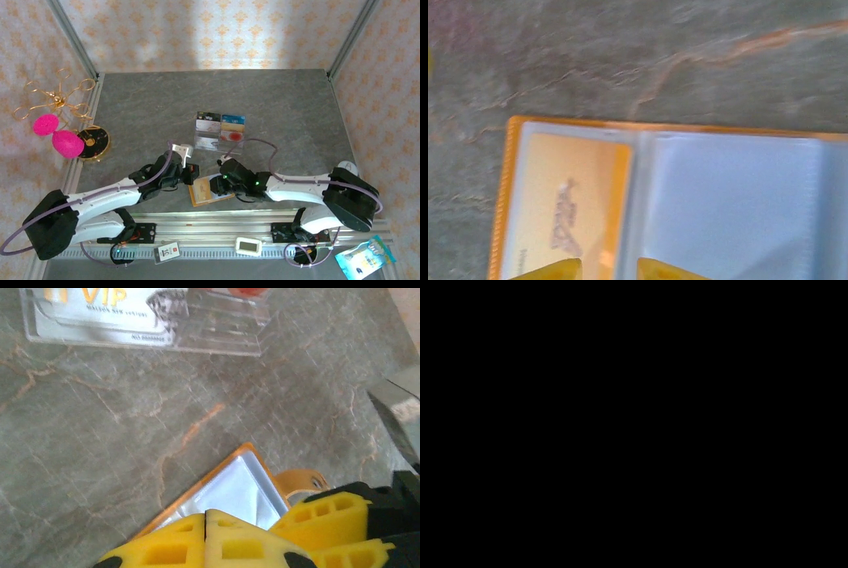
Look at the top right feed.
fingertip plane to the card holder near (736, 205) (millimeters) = 21
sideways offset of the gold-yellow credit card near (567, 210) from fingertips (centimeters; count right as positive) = -2
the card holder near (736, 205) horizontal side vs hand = right
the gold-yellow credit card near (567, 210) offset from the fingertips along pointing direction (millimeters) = 50
